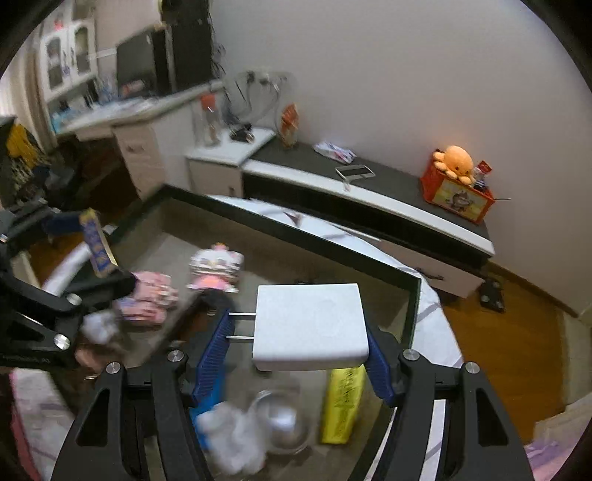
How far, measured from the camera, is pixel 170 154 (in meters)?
0.833

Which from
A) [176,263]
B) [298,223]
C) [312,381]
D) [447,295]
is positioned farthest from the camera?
[447,295]

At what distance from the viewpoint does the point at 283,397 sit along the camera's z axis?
0.124 meters

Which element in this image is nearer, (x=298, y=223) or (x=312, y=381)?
(x=312, y=381)

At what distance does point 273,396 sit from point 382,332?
0.083m

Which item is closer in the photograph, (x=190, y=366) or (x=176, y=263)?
(x=190, y=366)

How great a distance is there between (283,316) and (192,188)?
1.156m

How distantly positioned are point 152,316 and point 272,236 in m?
0.129

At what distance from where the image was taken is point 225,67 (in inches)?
34.05

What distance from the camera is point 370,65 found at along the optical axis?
2.227ft

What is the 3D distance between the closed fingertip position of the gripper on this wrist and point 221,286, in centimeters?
8.0

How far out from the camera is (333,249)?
182 millimetres

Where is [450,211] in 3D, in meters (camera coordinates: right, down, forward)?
(0.712, -0.187, 0.832)

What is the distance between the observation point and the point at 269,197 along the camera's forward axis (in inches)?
38.17

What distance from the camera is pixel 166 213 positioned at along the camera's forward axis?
23.9cm

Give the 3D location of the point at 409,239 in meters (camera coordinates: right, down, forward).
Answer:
(0.481, -0.059, 0.847)

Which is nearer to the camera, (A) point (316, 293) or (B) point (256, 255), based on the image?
(A) point (316, 293)

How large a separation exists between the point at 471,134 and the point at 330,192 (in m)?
0.763

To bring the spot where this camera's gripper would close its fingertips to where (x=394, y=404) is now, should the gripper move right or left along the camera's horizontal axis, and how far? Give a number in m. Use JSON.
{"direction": "right", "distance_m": 0.034}

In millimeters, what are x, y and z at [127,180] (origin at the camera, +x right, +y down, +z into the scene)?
(-1440, -644, 1558)

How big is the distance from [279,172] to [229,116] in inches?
21.26

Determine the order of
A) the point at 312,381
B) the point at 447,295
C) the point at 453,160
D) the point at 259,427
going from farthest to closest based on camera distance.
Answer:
1. the point at 447,295
2. the point at 453,160
3. the point at 312,381
4. the point at 259,427

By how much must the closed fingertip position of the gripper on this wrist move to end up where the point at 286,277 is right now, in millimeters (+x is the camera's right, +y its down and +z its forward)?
(-6, -14, 87)

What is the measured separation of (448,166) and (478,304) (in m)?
0.841

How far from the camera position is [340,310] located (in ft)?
0.316

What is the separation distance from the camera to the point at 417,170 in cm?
96.5

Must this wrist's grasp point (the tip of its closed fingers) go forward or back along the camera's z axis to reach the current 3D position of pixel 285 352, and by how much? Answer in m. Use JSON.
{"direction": "back", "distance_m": 0.043}
